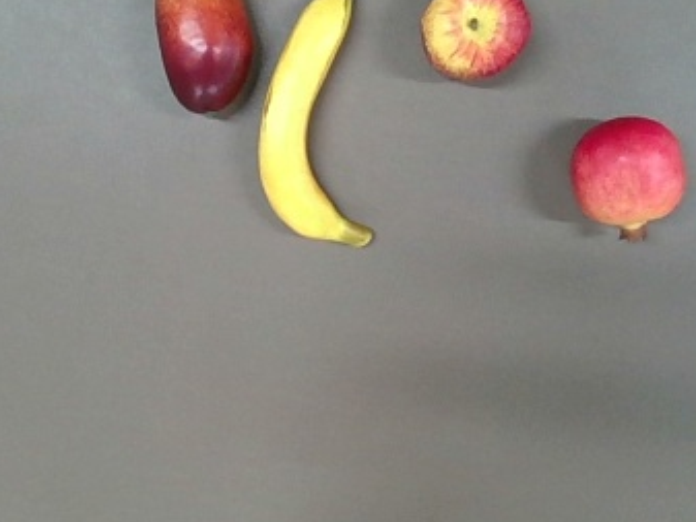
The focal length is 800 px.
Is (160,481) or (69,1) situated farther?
(160,481)

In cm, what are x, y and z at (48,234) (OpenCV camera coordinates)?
(-24.4, -2.2, 63.7)

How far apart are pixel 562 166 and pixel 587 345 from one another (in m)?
0.143

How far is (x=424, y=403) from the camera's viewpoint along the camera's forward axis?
0.654 m

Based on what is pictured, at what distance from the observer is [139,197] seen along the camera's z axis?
24.86 inches

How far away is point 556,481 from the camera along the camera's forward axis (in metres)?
0.662

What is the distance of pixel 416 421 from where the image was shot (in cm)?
65.7

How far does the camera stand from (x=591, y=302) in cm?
63.6

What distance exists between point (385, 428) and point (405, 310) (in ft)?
0.329

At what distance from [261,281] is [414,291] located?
12.2cm

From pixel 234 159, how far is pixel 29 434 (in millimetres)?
296

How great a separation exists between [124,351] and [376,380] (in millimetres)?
209

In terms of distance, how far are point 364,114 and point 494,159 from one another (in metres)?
0.105

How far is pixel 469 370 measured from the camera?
648 millimetres

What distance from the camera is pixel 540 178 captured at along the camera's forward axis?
622mm

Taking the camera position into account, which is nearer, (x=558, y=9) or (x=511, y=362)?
(x=558, y=9)

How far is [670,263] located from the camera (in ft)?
2.065

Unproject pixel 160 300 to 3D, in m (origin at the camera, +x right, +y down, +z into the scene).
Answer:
(-0.154, 0.032, 0.645)

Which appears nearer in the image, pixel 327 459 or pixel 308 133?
pixel 308 133

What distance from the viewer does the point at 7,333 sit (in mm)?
652

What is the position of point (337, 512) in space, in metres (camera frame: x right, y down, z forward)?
(-0.009, 0.212, 0.672)
